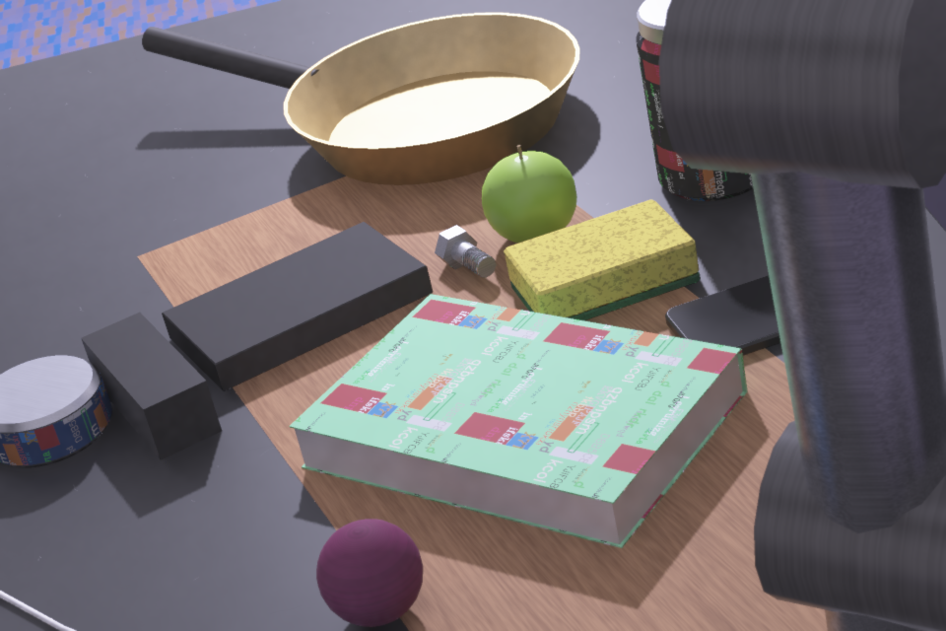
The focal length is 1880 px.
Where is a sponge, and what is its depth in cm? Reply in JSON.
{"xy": [603, 263], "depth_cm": 122.3}
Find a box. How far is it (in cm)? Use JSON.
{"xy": [296, 305], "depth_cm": 127.3}
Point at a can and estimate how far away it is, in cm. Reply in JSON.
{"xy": [50, 410], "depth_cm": 119.4}
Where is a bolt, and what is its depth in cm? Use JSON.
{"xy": [463, 252], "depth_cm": 129.9}
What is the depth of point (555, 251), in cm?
124.8
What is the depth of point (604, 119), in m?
1.475
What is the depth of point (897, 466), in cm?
69.2
